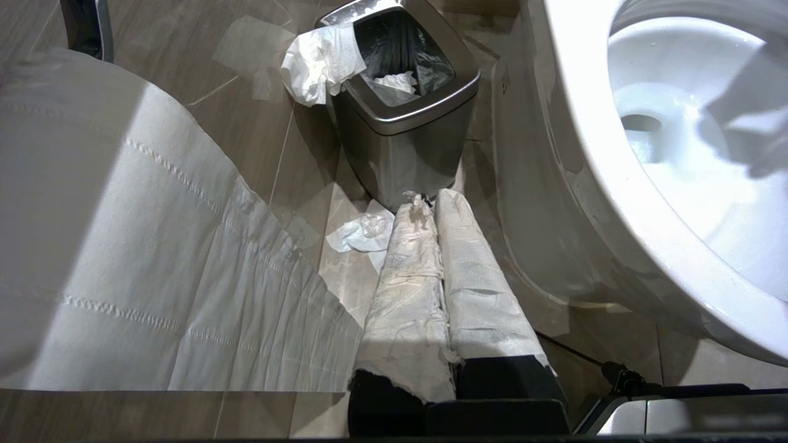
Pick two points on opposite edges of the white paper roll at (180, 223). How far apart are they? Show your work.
Actual size ≈ 11.8 cm
Edge pixels: (180, 390), (181, 105)
Apparent size = √((181 - 180)² + (390 - 105)²) = 285 px
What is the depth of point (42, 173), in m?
0.122
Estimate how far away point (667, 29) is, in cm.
49.8
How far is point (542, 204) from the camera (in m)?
0.674
